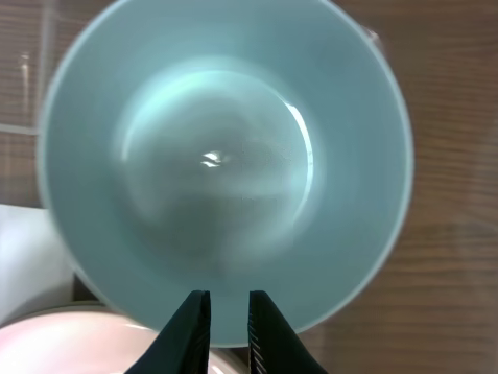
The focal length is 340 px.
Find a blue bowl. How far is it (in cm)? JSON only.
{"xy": [224, 140], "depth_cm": 17.0}
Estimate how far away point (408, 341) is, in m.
0.187
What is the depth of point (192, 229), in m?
0.169
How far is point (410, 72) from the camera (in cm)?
17.5
